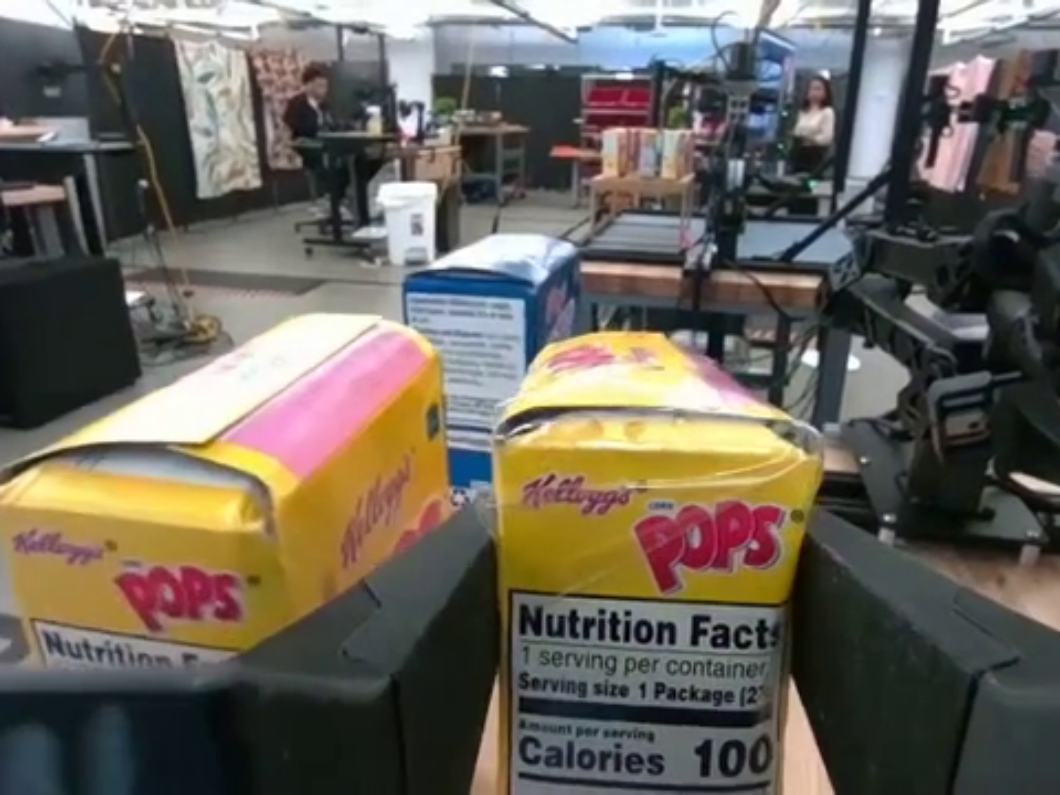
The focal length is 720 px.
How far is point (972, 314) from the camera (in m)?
0.527
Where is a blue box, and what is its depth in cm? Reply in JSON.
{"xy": [491, 299], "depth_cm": 20.9}
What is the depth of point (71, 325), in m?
2.850
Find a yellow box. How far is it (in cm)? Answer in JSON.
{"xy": [206, 511], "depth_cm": 8.6}
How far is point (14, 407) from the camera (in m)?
2.717
